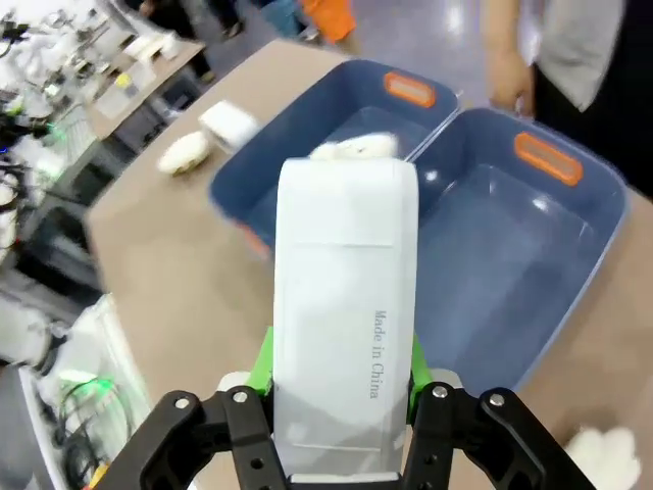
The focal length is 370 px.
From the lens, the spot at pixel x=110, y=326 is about 73 centimetres away.
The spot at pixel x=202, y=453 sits 10 centimetres from the camera.
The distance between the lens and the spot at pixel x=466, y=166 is 41 centimetres.
